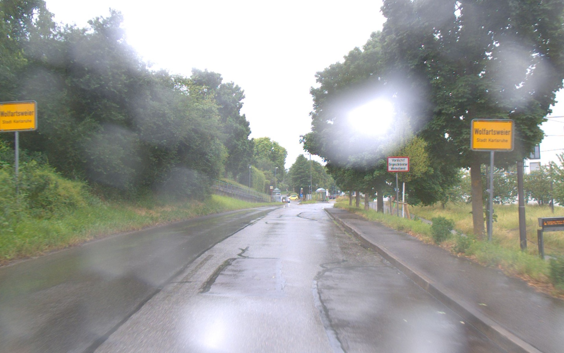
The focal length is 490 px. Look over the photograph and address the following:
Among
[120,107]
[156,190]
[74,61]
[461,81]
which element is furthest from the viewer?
[156,190]

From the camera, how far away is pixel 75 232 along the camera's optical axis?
1174cm

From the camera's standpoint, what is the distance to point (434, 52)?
40.1 feet

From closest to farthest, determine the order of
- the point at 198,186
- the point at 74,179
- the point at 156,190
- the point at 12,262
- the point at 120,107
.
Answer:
the point at 12,262
the point at 74,179
the point at 120,107
the point at 156,190
the point at 198,186

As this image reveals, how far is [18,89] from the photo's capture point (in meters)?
15.9

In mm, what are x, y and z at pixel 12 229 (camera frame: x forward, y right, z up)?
(9388, -5163, -971)

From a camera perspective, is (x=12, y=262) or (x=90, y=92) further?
(x=90, y=92)

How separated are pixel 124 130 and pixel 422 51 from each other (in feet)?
34.8

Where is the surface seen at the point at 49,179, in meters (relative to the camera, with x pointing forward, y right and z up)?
(13.40, -6.36, -0.08)

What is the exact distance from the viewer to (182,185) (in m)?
25.2

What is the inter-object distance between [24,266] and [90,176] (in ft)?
28.8

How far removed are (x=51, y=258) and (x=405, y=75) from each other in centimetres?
984

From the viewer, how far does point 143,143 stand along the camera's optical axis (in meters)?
18.5

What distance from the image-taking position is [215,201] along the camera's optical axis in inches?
1360

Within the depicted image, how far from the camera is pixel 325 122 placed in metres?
33.1

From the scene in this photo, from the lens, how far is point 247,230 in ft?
51.0

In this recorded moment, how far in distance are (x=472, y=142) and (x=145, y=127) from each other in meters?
11.6

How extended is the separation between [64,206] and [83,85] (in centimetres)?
471

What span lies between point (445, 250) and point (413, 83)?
5.13 metres

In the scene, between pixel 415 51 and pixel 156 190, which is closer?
pixel 415 51

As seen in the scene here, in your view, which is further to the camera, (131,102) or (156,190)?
(156,190)

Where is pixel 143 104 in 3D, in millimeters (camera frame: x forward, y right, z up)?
(18029, -5105, 2524)

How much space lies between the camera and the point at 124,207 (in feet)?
59.0
